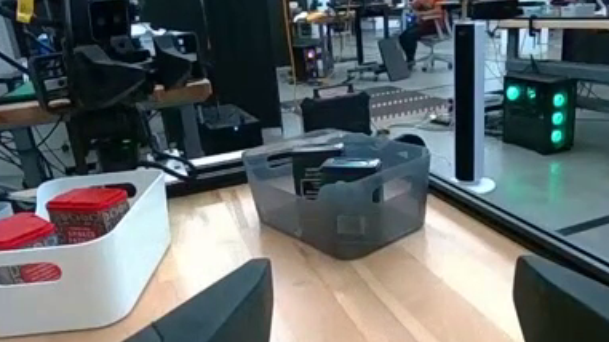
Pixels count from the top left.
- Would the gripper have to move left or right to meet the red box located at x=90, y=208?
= left
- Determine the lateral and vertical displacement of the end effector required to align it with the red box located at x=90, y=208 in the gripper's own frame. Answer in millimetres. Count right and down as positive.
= [-243, 124]
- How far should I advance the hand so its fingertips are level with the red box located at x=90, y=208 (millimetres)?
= 346
